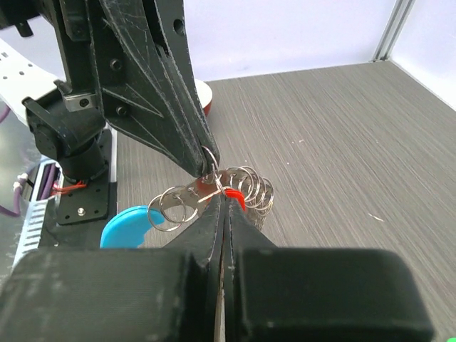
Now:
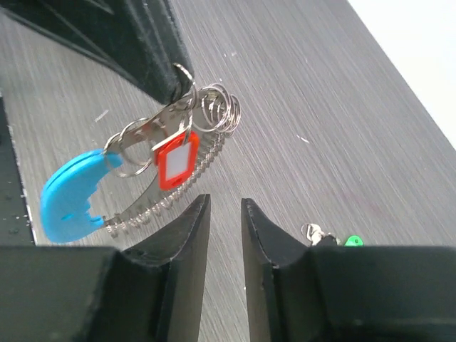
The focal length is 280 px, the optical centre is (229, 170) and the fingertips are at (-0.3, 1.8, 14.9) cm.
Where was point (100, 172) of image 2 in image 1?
[145, 224]
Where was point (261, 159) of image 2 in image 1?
[327, 236]
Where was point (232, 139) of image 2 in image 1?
[298, 217]
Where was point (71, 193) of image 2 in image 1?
[122, 239]
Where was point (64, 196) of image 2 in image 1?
[116, 240]
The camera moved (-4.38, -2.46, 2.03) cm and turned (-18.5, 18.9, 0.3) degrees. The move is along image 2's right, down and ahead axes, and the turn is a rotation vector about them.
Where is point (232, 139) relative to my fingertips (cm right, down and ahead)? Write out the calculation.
Match in image 1: (298, 217)
Lens distortion: small
Without the rotation = (298, 217) rotated by (18.5, -18.9, -0.3) degrees = (203, 125)
Disparity in x = 203 - 232 = -29 px
Pixels from centre = 203 - 229 = -26 px
Depth = (focal length * move right - pixels from centre * move ahead) / disparity = (280 * (-4.38) - (-26) * 2.03) / (-29) = (-1226.4 - (-52.78)) / (-29) = -1173.62 / (-29) = 40.5 cm
Right of the camera = (x - centre x) * depth / focal length = (232 - 229) * 40.5 / 280 = 0.4 cm
Down from the camera = (y - centre y) * depth / focal length = (139 - 170) * 40.5 / 280 = -4.5 cm
Offset = (right, down, depth) - fingertips = (0.4, -4.5, 40.5) - (-0.3, 1.8, 14.9) = (0.7, -6.3, 25.6) cm
Between the fingers? no
